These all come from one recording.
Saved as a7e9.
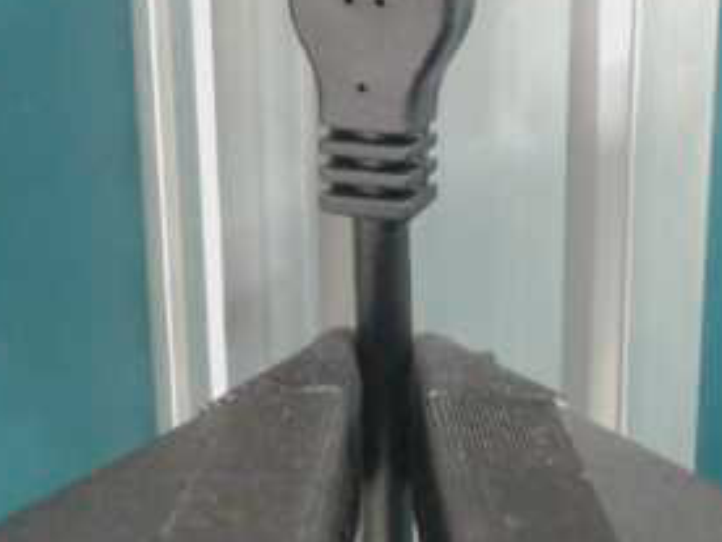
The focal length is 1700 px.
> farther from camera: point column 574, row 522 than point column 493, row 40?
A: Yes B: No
B
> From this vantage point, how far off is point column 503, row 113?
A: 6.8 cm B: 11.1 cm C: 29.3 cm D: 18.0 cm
D
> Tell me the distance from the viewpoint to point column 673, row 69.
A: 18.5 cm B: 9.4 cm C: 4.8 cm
A
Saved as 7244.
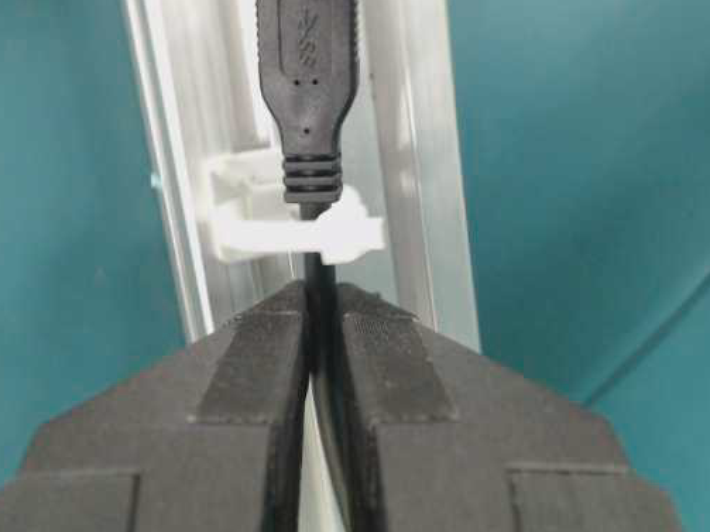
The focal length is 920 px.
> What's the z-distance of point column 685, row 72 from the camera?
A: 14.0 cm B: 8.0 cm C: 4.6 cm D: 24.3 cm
D
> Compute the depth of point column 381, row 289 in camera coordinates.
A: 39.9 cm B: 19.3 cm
B
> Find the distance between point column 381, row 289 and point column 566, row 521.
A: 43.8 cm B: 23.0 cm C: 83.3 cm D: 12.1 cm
D
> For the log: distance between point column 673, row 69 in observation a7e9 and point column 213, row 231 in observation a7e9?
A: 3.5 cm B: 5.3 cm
B
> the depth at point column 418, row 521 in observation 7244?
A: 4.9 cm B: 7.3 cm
B
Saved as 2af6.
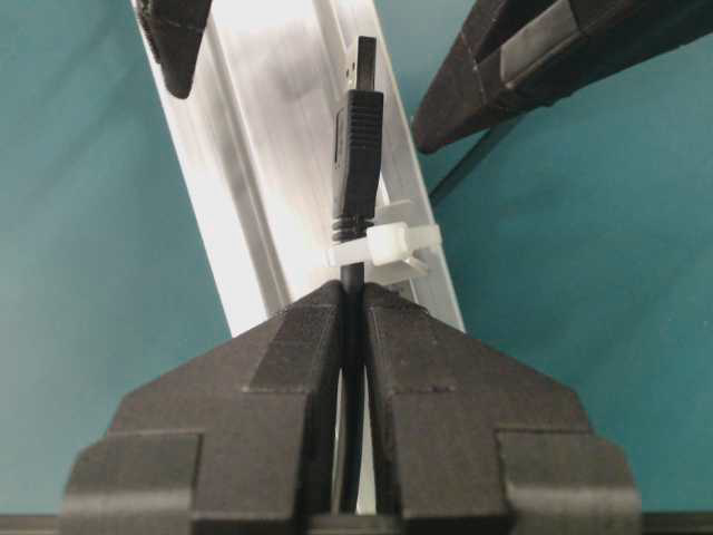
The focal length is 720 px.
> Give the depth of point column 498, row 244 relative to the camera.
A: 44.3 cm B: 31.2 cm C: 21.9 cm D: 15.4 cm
C
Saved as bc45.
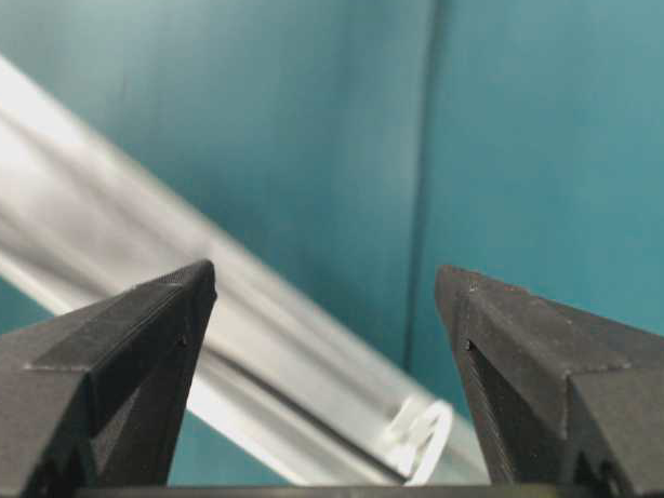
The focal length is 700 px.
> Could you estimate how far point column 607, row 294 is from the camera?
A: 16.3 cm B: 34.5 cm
B
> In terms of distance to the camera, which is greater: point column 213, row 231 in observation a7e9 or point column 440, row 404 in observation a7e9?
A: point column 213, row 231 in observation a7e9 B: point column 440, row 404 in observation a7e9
A
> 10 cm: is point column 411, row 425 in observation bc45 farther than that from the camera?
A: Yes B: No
A
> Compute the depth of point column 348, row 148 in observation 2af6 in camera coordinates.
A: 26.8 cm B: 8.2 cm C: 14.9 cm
C
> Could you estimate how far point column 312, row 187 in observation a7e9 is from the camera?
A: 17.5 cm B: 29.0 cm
A
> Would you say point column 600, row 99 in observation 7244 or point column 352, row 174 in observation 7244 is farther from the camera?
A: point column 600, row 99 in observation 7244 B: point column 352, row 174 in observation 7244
A
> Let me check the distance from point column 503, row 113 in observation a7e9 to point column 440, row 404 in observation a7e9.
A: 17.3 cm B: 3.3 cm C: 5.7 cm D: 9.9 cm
C
